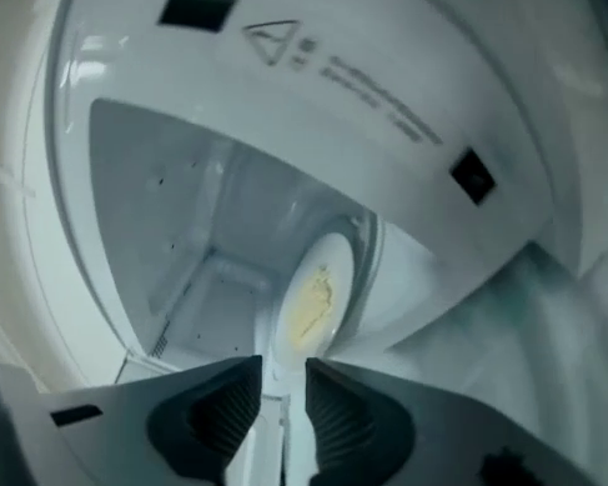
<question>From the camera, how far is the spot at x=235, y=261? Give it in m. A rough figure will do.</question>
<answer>approx. 0.39 meters</answer>
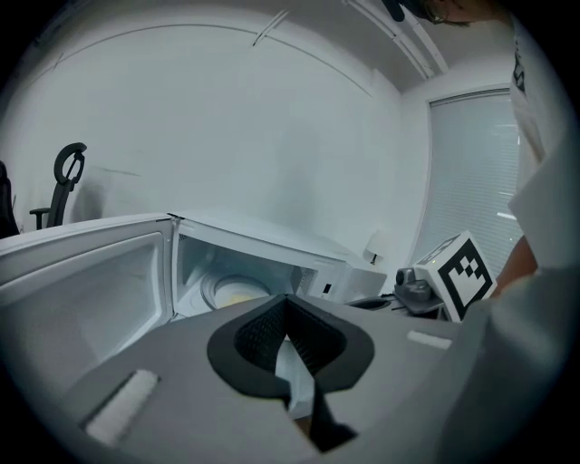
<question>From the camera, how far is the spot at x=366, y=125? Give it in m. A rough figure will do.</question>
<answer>approx. 0.73 meters</answer>
